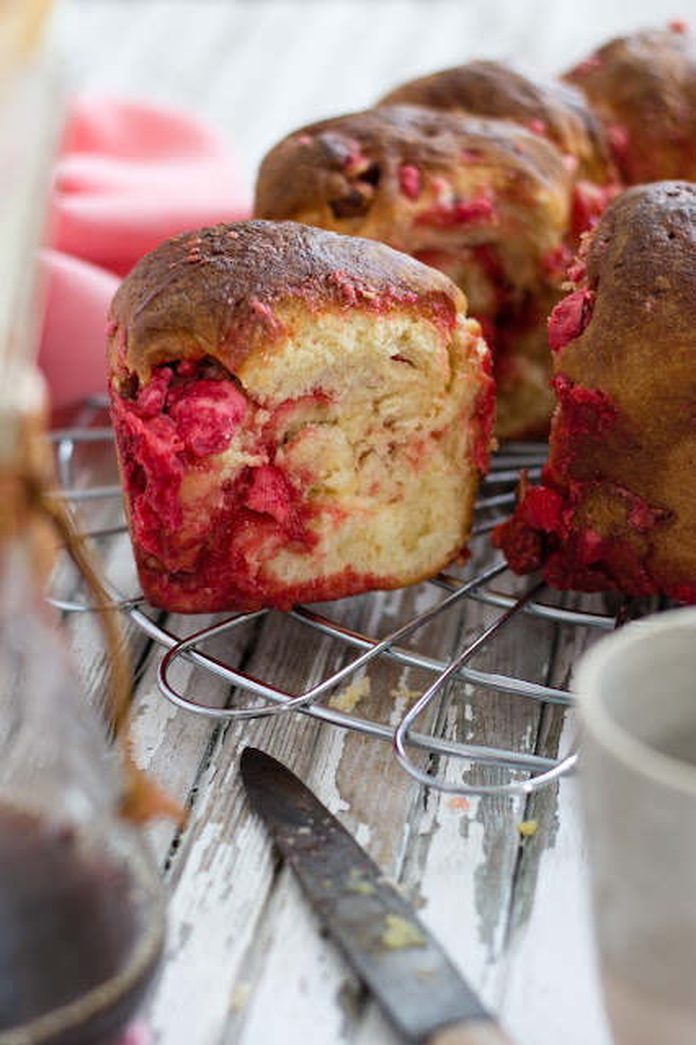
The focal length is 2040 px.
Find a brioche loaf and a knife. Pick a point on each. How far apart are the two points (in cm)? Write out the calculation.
Brioche loaf: pixel (294, 417), depth: about 47.4 cm
Knife: pixel (368, 915), depth: about 40.2 cm
Offset in the image plane: about 10.3 cm
Depth offset = 47.4 - 40.2 = 7.2 cm
Distance = sqrt(offset in the image plane^2 + depth offset^2) = sqrt(10.3^2 + 7.2^2) = 12.6 cm
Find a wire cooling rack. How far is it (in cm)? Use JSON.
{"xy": [360, 644], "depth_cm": 47.9}
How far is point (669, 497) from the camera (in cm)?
47.7
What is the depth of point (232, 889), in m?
0.419
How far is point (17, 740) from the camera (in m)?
0.386
